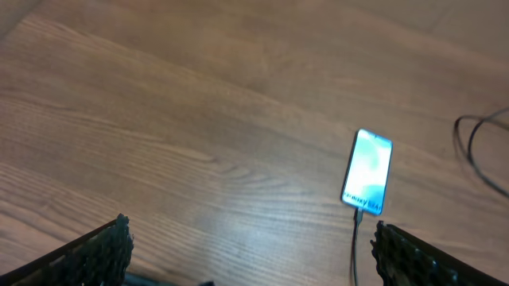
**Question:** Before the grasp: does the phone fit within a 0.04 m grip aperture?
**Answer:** no

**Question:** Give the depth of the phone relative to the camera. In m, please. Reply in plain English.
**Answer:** Roughly 0.474 m from the viewpoint.

